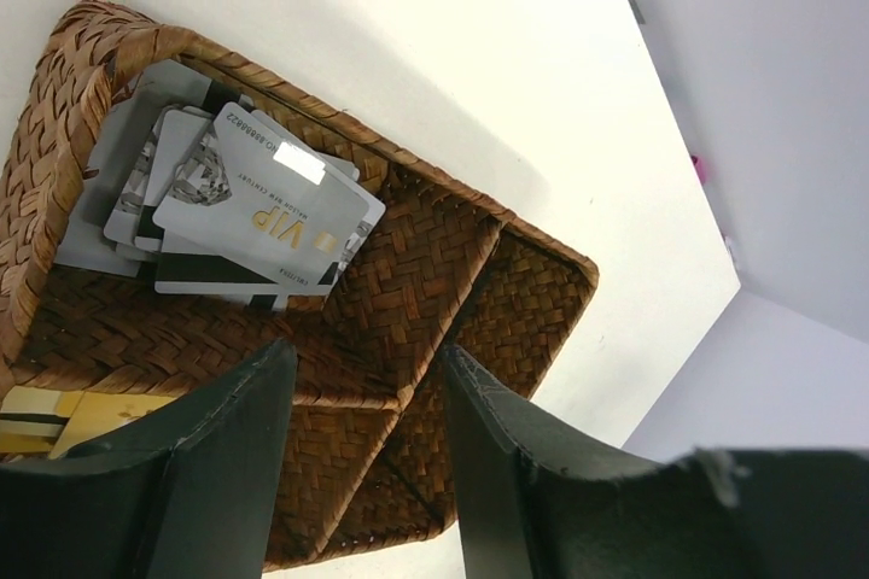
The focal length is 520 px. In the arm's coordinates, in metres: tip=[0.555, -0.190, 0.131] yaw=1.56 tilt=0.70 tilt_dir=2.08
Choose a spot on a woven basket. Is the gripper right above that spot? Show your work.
Woven basket: at (462, 276)
Going straight down, the gripper lands at: (235, 235)
Offset right in the image ≈ 0.074 m
Offset up in the image ≈ -0.017 m
Image right, in the arm's axes = (cos(yaw), sin(yaw)) = (cos(1.56), sin(1.56)) = (0.011, 1.000)
Image up, in the arm's axes = (-sin(yaw), cos(yaw)) = (-1.000, 0.011)
Move = offset right × image right + offset up × image up = 0.074 × (0.011, 1.000) + (-0.017) × (-1.000, 0.011) = (0.018, 0.074) m
Goal = tip + move = (0.555, -0.190) + (0.018, 0.074) = (0.573, -0.116) m
Distance to move = √(0.018² + 0.074²) = 0.076 m
Lined up (within 0.02 m)? 0.076 ≥ 0.02, so no
